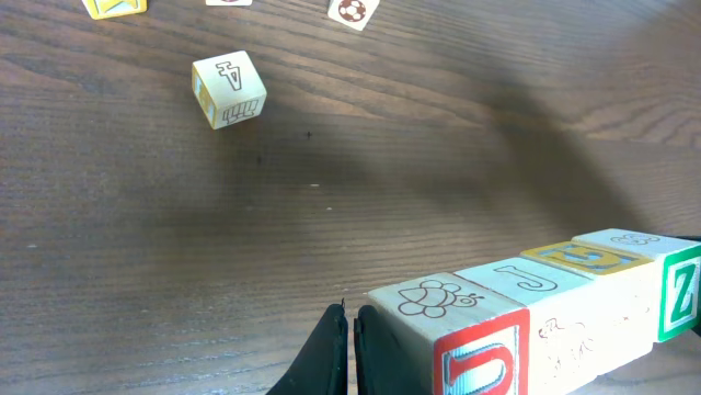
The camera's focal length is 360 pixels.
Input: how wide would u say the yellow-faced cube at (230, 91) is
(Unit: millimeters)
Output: 36 mm
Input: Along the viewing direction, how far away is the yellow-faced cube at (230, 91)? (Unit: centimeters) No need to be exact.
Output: 19 cm
